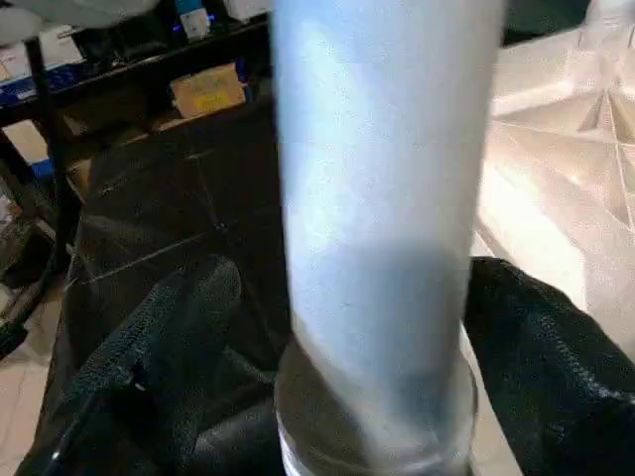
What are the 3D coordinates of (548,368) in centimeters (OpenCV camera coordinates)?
(4.0, 2.2, 6.8)

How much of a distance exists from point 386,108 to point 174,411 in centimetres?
6.6

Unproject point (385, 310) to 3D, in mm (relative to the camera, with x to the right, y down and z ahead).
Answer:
(14, 14, 79)

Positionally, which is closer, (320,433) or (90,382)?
(90,382)

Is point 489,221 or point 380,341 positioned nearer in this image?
point 380,341

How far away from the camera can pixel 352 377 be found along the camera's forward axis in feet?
0.269

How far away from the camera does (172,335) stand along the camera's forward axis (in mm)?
72

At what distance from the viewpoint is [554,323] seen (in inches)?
2.79

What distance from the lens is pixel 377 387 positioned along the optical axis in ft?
0.267

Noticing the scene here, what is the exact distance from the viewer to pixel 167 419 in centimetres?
6.9

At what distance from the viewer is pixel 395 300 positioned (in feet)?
0.257

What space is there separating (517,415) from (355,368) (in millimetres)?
31

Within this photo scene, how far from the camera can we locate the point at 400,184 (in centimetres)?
7.2

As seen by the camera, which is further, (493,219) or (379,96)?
(493,219)

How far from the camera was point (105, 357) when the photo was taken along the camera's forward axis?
0.212ft

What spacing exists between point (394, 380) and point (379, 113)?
5.3 cm

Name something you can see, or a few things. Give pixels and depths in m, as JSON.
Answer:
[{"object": "round socket", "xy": [376, 425], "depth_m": 0.083}]
